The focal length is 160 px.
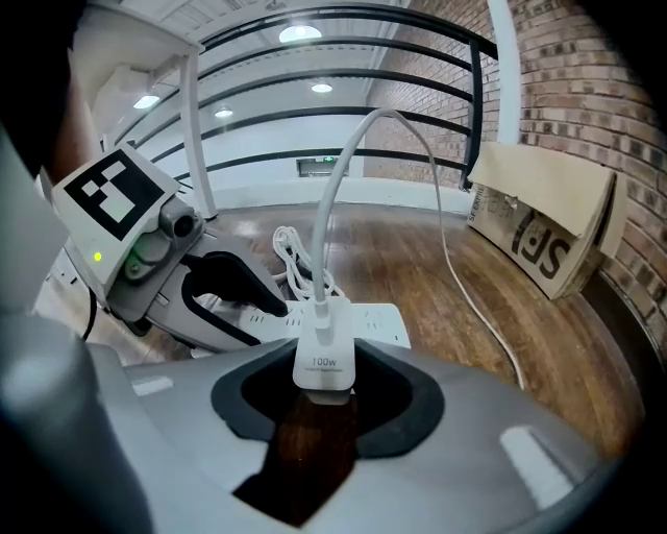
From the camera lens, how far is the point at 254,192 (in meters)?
0.626

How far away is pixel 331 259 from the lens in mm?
309

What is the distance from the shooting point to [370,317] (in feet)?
0.542

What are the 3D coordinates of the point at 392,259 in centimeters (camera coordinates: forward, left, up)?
(30.6, -12.2, 1.2)

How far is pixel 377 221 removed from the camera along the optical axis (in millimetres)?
470

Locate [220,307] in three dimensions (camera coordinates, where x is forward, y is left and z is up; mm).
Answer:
(169, 139, -52)

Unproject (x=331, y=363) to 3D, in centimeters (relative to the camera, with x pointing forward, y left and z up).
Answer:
(8.2, 0.0, -5.7)

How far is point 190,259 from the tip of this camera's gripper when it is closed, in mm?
129

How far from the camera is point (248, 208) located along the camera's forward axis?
0.638 m

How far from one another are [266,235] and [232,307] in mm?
270

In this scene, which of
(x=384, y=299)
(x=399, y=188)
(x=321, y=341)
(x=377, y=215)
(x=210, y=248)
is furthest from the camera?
(x=399, y=188)

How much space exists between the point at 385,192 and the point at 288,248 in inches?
20.02

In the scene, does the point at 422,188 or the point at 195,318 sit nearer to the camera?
the point at 195,318

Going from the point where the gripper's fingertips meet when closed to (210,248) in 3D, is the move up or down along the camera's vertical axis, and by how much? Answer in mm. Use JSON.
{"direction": "up", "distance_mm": 68}

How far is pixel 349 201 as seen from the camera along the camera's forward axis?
0.638m

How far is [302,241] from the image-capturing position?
369mm

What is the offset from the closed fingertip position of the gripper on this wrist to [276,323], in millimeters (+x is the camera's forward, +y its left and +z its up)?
(52, 52, -10)

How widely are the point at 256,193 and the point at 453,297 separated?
771mm

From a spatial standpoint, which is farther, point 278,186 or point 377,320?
point 278,186

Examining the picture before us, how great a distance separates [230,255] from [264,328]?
83mm

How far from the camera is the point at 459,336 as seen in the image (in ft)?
0.531

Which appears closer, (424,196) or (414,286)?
(414,286)

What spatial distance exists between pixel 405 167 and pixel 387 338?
89.97 inches

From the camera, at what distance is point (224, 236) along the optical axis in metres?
0.143

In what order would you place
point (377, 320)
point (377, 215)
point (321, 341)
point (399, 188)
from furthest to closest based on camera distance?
point (399, 188) > point (377, 215) > point (377, 320) > point (321, 341)

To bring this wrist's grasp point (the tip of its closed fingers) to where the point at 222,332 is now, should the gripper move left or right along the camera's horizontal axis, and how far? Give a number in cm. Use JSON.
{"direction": "left", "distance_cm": 7.7}

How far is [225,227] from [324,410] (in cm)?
55.4
